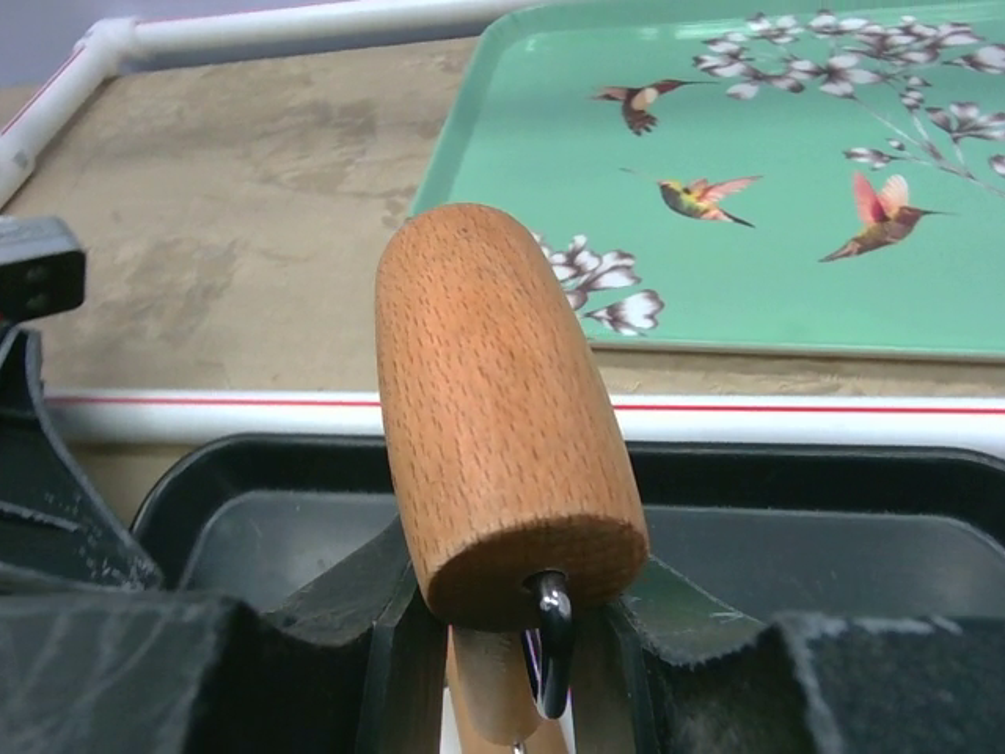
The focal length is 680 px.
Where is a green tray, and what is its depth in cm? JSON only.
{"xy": [993, 117], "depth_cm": 35.5}
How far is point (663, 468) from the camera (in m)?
0.26
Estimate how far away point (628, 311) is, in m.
0.32
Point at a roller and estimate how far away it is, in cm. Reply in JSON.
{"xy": [522, 514], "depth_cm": 7.4}
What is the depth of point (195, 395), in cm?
30.2
